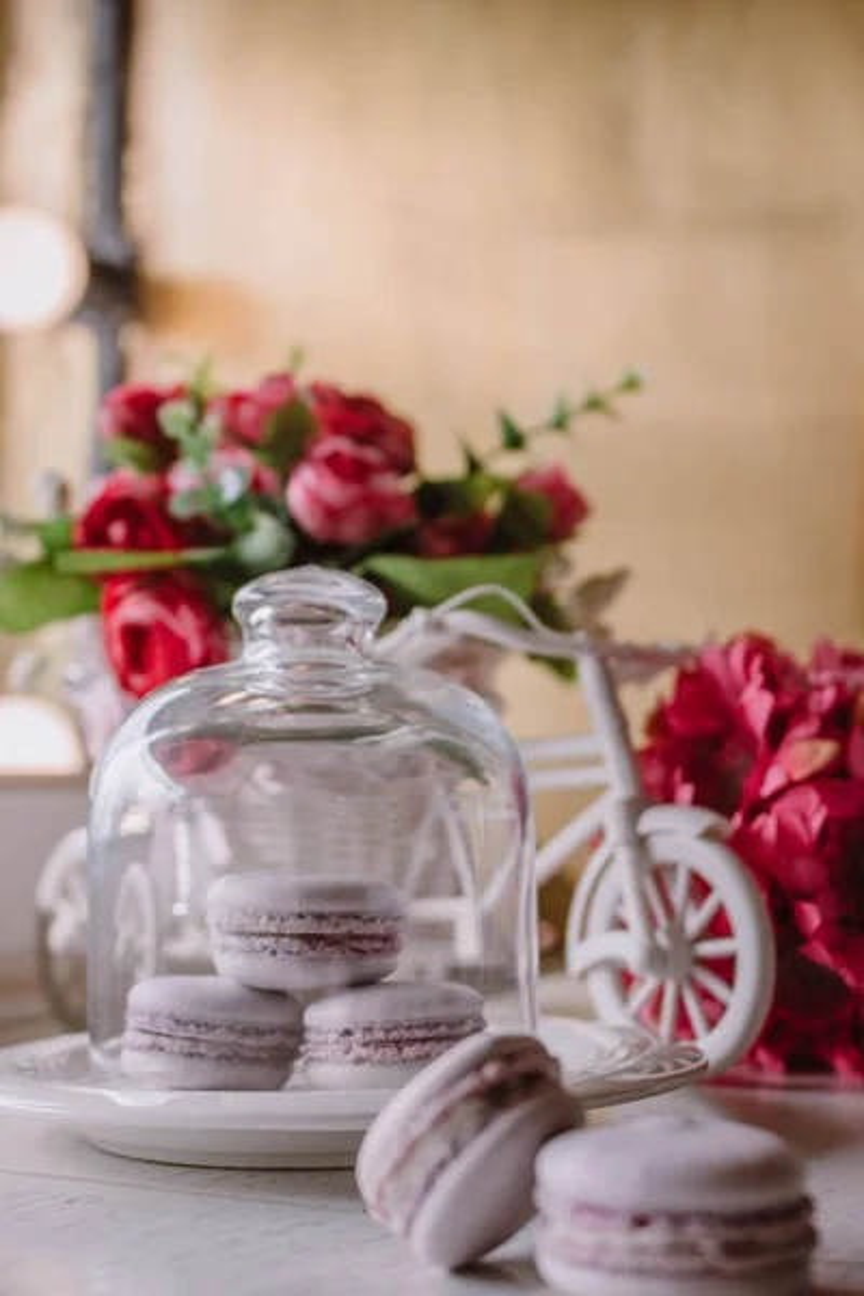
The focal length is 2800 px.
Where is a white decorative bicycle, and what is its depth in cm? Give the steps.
Location: (629, 891)
Edges: (65, 839), (765, 910)
Apparent span = √((765 − 65)² + (910 − 839)²) = 704 px
Physical span ≈ 17.8 cm
Distance from the camera = focal length × physical span / apparent span = 2800 × 17.8 / 704 = 70.8 cm
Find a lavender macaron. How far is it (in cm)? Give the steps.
Location: (465, 1148)
Edges: (402, 1236), (538, 1042)
Apparent span = √((538 − 402)² + (1236 − 1042)²) = 237 px
Physical span ≈ 4.2 cm
Distance from the camera = focal length × physical span / apparent span = 2800 × 4.2 / 237 = 49.6 cm
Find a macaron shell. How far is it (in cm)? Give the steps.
Location: (668, 1169)
Edges: (538, 1171), (800, 1167)
Apparent span = √((800 − 538)² + (1171 − 1167)²) = 262 px
Physical span ≈ 4.4 cm
Distance from the camera = focal length × physical span / apparent span = 2800 × 4.4 / 262 = 47.0 cm
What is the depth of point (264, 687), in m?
0.65
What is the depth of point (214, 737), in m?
0.66
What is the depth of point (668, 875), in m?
0.72
